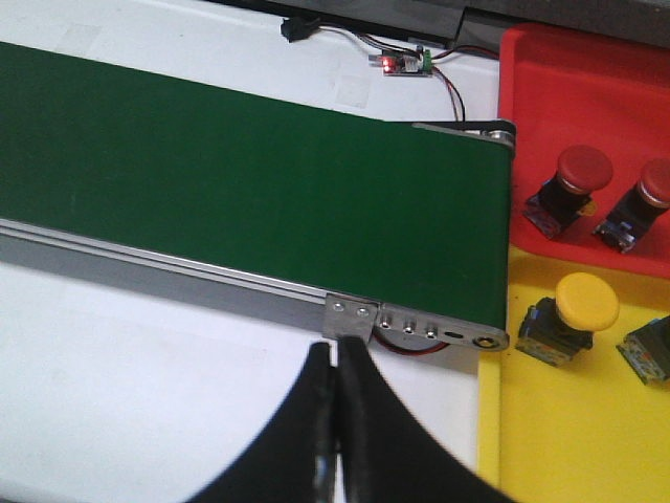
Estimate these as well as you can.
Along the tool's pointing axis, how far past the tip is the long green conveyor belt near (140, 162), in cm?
~25 cm
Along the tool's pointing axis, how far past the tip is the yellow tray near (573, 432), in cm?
~18 cm
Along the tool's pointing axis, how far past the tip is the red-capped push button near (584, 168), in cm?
~26 cm
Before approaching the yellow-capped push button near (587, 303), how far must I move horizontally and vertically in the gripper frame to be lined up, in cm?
15 cm right; 8 cm down
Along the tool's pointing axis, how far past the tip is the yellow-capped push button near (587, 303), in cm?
~18 cm
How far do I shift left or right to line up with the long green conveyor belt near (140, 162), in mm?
136 mm left
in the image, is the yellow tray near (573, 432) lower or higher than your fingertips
lower
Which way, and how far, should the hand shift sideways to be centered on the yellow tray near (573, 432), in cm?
16 cm right
